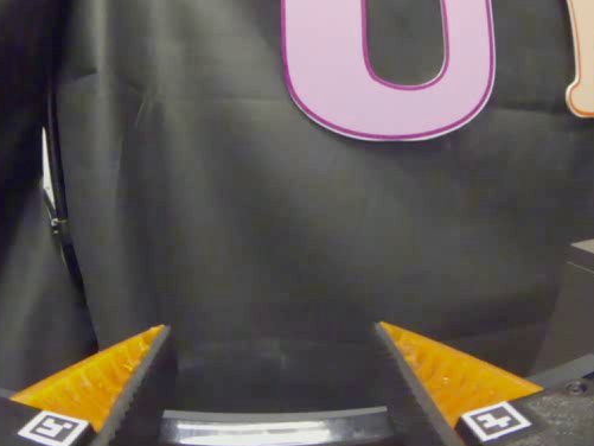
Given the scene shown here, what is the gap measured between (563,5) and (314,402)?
2.442 feet

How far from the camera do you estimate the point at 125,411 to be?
0.087 metres

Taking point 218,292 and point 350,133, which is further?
point 218,292

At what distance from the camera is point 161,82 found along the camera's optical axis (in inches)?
16.03

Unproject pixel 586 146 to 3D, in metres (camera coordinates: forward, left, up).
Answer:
(0.422, -0.406, 0.105)

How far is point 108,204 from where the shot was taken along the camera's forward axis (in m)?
0.374

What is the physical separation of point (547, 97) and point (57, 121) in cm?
59.3

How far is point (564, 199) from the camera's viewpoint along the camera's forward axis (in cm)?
44.9

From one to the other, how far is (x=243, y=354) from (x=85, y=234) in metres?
0.288

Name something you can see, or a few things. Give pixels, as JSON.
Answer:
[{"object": "washing machine", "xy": [283, 428]}]

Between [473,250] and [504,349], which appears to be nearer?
[473,250]

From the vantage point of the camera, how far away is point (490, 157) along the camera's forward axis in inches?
17.14

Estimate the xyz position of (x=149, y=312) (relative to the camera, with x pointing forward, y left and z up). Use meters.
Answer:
(0.448, 0.179, -0.132)

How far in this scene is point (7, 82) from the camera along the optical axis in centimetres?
26.7

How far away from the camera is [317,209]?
0.464 metres

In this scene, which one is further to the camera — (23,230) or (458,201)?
(458,201)

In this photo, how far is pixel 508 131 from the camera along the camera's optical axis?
0.423 m

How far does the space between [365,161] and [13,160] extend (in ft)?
1.280
